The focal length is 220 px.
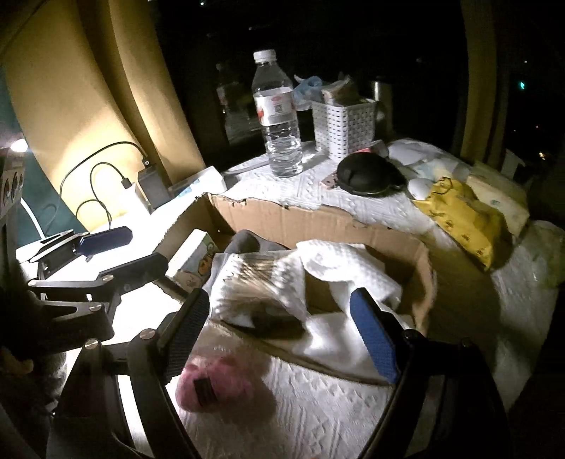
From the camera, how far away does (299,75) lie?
1.223 feet

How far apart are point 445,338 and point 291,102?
368 mm

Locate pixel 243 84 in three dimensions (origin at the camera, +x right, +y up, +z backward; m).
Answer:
(-0.096, 0.374, -0.458)

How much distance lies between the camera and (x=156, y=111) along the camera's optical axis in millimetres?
262

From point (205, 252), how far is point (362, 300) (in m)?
0.184

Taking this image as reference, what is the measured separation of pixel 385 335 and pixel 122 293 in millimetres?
141

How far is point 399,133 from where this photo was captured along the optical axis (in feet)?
1.404

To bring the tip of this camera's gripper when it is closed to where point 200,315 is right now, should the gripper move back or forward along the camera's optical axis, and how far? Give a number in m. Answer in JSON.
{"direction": "back", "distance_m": 0.031}

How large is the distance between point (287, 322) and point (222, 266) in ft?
0.260

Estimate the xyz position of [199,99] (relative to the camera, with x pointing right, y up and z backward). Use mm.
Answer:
(-158, 256, -346)

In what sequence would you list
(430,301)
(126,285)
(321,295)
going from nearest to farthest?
(126,285)
(430,301)
(321,295)

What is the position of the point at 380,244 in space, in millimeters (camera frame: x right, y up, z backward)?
(95, -13, -189)

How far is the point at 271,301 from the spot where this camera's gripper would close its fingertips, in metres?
0.039

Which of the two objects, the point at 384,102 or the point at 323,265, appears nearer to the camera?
the point at 323,265

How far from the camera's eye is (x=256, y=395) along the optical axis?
15.5 centimetres

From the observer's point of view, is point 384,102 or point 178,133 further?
point 384,102

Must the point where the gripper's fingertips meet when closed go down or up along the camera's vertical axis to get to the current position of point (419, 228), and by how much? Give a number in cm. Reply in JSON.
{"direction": "up", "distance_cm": 3.9}

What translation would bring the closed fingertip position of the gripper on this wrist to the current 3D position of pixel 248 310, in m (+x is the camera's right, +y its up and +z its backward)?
(-0.028, -0.030, -0.040)

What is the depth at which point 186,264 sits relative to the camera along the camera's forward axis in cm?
21.3

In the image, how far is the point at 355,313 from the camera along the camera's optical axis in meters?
0.106

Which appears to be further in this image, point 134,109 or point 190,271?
point 134,109

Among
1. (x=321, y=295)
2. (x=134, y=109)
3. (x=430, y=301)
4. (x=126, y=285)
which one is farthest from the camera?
(x=134, y=109)

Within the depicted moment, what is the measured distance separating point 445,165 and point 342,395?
1.202ft

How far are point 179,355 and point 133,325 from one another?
0.218 metres

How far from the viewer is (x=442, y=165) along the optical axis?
28.0 cm

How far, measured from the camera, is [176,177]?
0.377 metres

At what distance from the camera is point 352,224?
193 mm
